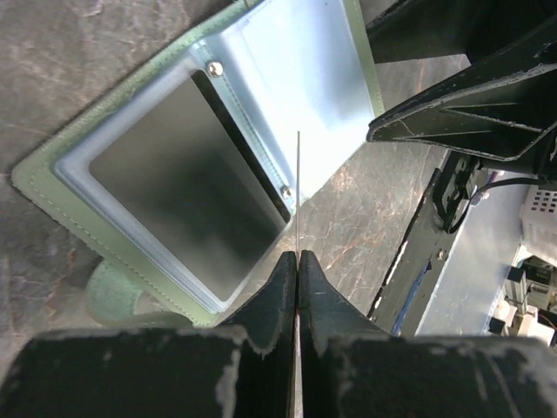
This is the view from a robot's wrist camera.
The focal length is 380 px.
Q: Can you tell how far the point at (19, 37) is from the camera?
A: That's 4.2 in.
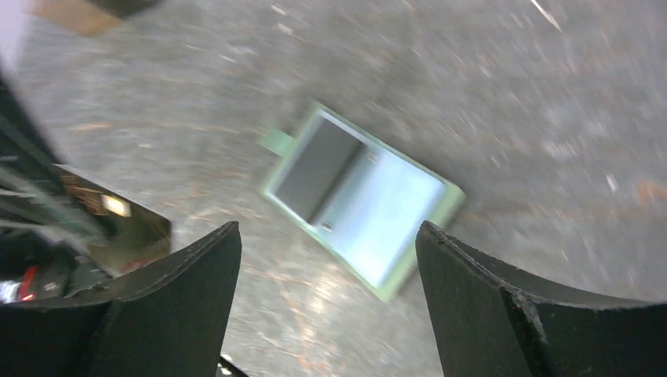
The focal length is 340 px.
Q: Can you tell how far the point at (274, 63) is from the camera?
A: That's 13.7 in.
